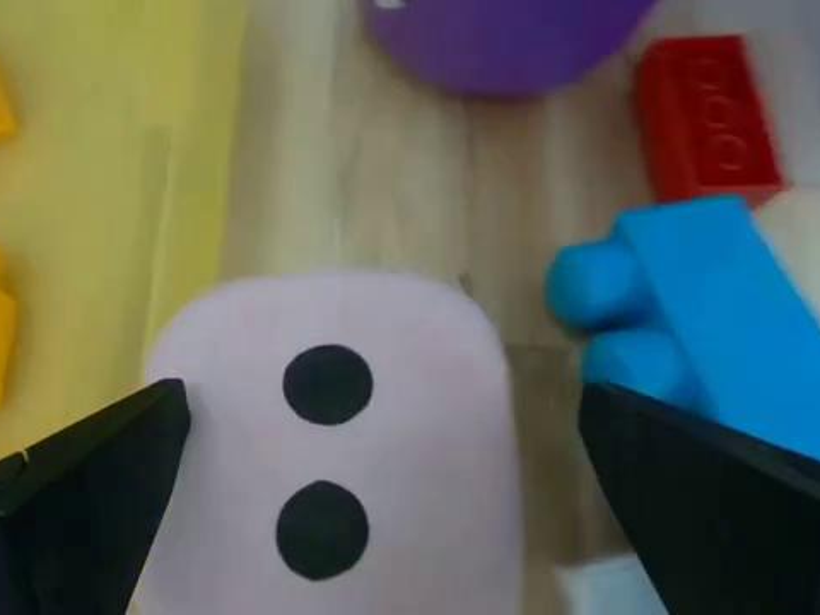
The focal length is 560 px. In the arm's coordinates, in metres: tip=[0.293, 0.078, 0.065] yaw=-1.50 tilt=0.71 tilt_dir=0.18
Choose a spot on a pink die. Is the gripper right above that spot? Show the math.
Pink die: pixel (333, 434)
Where the gripper would land: (391, 408)
Error right in the picture ≈ -0.010 m
Error up in the picture ≈ -0.006 m
Picture right, in the arm's axes = (cos(yaw), sin(yaw)) = (cos(-1.50), sin(-1.50)) = (0.071, -0.997)
Picture up, in the arm's axes = (-sin(yaw), cos(yaw)) = (0.997, 0.071)
Move = error right * picture right + error up * picture up = -0.010 * (0.071, -0.997) + (-0.006) * (0.997, 0.071) = (-0.007, 0.010) m
New position = tip + move = (0.293, 0.078) + (-0.007, 0.010) = (0.286, 0.088) m
Length of the move = sqrt((-0.007)^2 + 0.010^2) = 0.012 m
Lined up (within 0.02 m)? 0.012 < 0.02, so yes
